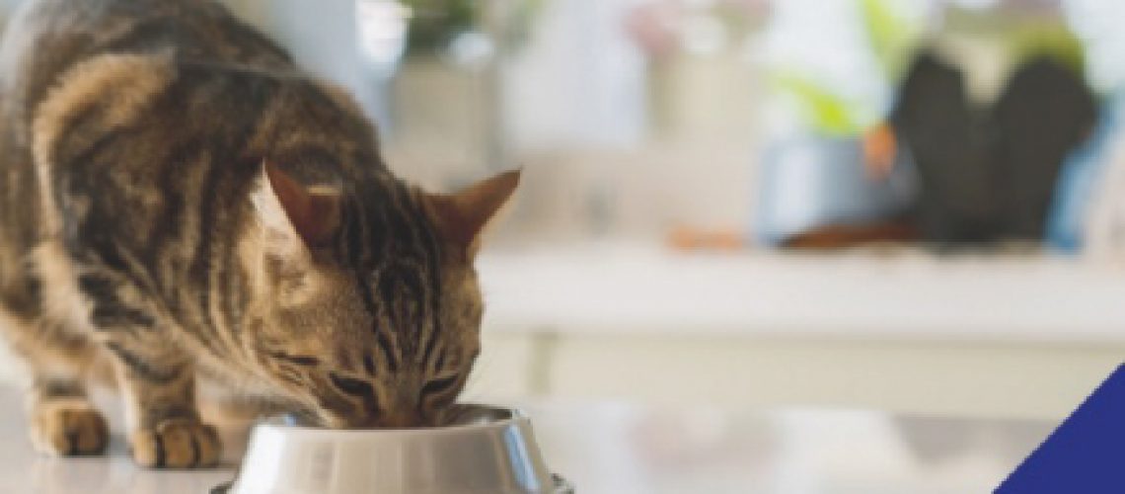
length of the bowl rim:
0.12m
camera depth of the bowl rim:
0.98m
